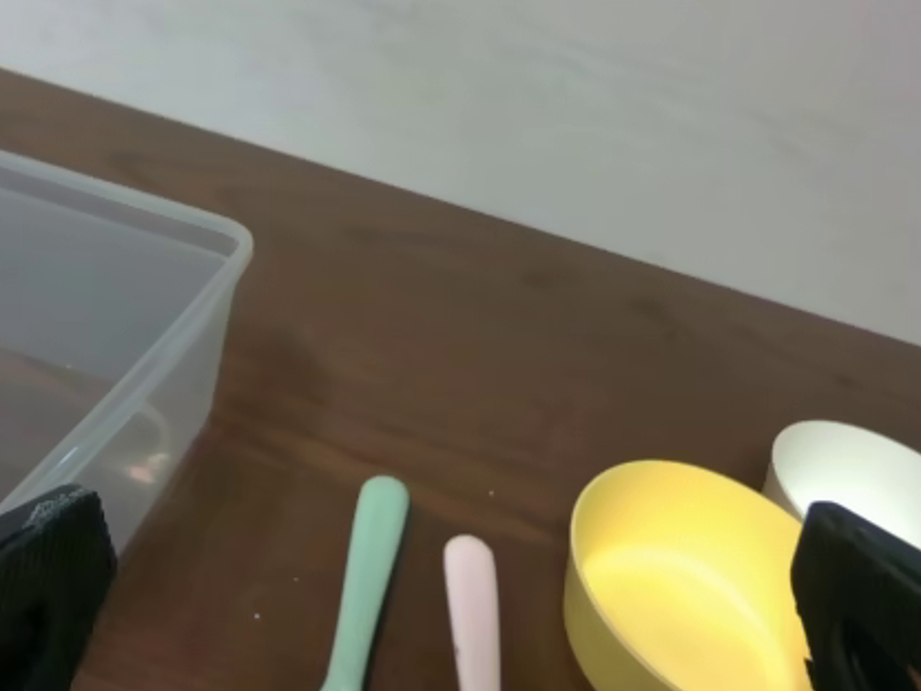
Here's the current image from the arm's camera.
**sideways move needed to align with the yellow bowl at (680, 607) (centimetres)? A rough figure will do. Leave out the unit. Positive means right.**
10

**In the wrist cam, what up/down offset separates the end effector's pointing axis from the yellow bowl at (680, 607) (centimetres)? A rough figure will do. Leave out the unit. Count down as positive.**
18

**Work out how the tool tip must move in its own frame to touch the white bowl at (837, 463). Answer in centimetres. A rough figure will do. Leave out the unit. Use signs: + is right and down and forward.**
(21, 17, 24)

